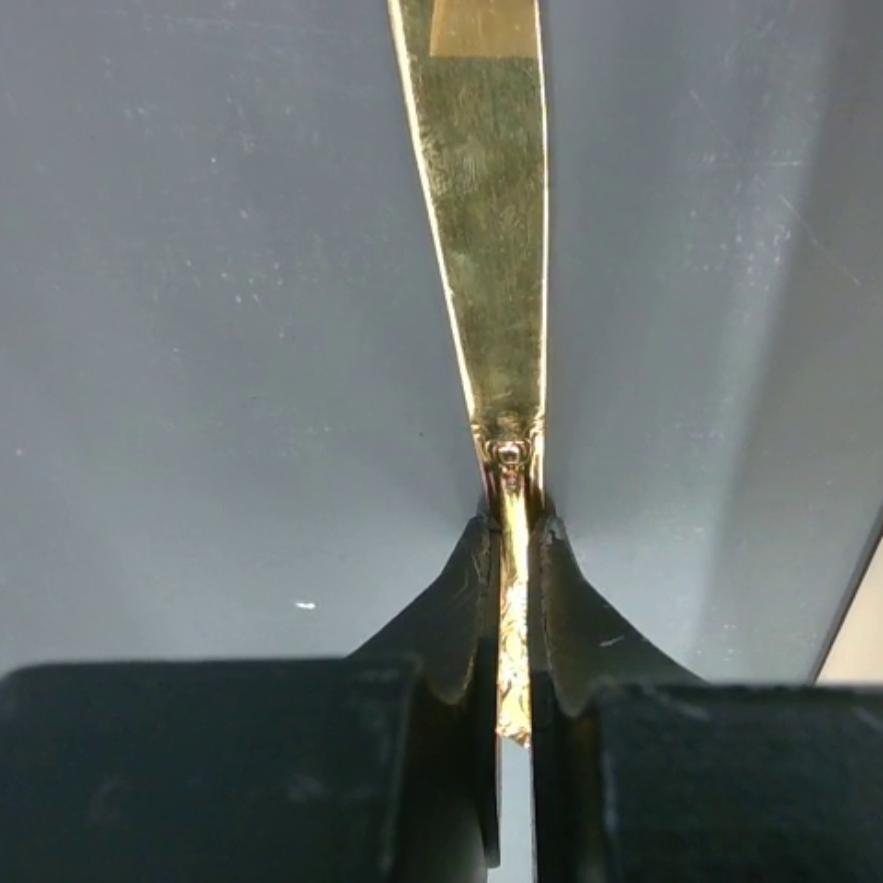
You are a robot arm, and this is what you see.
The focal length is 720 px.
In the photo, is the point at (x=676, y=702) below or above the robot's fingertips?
Below.
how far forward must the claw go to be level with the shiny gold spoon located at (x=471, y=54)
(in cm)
2.1 centimeters forward.
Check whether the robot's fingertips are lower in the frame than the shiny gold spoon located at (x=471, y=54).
Yes.
